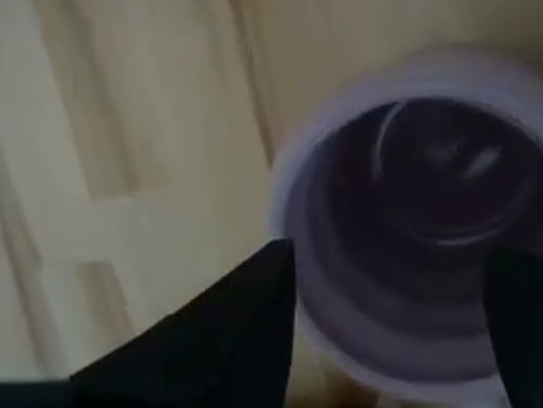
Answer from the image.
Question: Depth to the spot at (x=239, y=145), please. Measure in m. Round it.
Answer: The camera is 0.27 m from the spot at (x=239, y=145).

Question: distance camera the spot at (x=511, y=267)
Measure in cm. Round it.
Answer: Maybe 9 cm.

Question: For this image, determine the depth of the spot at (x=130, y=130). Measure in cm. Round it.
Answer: 28 cm.

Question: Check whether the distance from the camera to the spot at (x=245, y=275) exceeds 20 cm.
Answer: no

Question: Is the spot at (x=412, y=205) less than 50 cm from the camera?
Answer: yes

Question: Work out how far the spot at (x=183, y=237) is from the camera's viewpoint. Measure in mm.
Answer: Depth: 288 mm.

